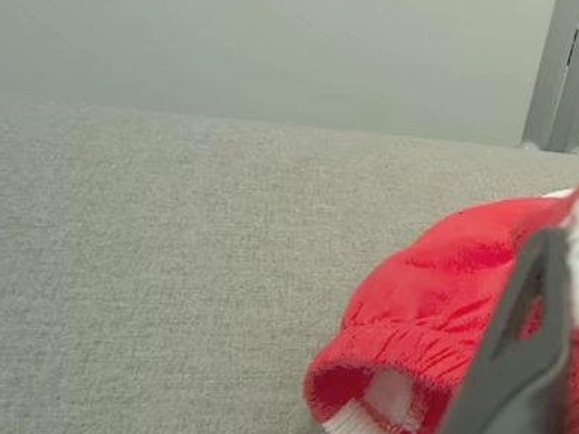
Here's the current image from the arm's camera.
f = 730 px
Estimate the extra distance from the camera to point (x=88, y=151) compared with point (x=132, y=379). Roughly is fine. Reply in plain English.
Estimated 0.14 meters.

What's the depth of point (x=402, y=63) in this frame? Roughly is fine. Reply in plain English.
Point (x=402, y=63) sits about 0.75 meters away.

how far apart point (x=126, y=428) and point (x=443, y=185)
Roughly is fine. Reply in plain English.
roughly 0.22 meters

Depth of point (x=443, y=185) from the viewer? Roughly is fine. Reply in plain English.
Estimated at 0.41 meters.

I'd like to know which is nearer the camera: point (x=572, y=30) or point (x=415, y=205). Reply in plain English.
Should be point (x=415, y=205).

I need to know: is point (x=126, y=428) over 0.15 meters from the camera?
yes

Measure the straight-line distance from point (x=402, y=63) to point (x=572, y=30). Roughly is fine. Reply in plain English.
About 0.18 meters.

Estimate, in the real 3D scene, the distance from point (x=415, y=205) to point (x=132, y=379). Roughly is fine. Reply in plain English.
They're about 0.17 meters apart.

